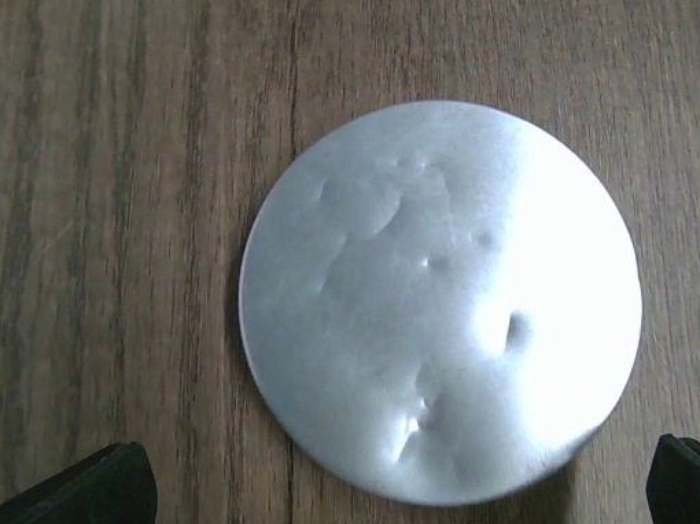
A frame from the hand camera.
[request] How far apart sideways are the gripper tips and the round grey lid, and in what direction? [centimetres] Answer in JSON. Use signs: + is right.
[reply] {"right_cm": 0.8}
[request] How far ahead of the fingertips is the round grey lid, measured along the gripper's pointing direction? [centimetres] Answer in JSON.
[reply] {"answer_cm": 2.7}
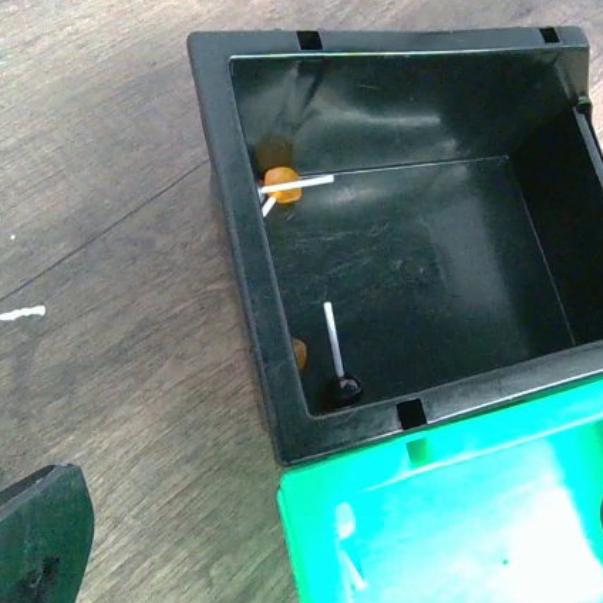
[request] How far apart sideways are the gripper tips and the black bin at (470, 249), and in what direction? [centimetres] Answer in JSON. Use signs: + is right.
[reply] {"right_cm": 5.6}
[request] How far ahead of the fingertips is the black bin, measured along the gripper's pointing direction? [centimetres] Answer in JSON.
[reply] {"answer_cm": 16.4}
